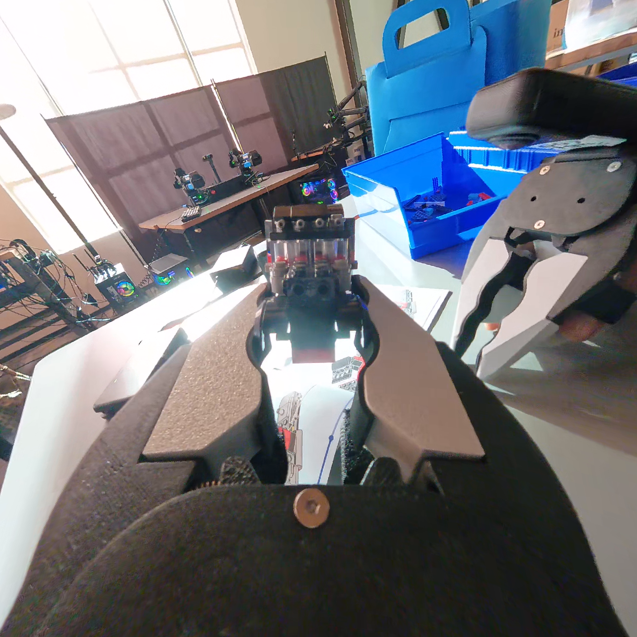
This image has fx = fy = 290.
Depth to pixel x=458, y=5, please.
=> 19.9 in
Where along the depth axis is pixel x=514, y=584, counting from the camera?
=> 1.7 in
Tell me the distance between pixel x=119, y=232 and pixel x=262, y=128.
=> 88.5 in
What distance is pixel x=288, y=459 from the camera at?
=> 7.1 in
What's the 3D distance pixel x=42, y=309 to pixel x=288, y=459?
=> 135.5 in
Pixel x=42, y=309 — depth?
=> 100.2 in
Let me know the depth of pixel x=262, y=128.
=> 147.7 in
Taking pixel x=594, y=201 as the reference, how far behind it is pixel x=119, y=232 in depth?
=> 110.0 in
